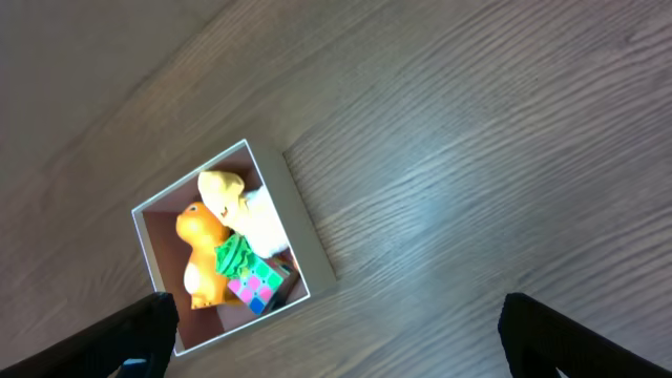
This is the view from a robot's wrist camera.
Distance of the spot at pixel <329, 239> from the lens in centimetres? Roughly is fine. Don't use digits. Forty-four centimetres
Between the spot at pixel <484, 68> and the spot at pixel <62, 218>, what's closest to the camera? The spot at pixel <484, 68>
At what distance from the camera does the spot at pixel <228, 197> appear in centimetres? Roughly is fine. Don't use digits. Forty-one centimetres
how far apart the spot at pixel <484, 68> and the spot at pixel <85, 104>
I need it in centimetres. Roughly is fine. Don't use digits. Sixty-six centimetres
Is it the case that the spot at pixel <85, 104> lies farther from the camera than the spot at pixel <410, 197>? Yes
